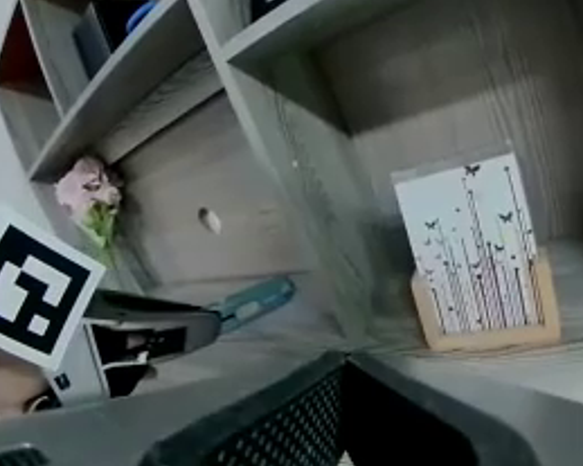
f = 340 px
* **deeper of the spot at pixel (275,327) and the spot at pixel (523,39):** spot at pixel (275,327)
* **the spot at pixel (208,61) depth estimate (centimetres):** 38
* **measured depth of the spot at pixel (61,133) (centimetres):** 44
